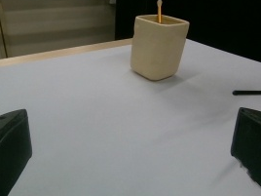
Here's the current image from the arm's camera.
Q1. The cup near (157, 46): how wide? [cm] Round it.
A1. around 10 centimetres

Q2. How far off is the cup near (157, 46) from whoever took this picture? [cm] Round it.
A2. around 38 centimetres

Q3. i need the depth for the rod near (249, 91)
[cm] Round it.
A3. around 41 centimetres

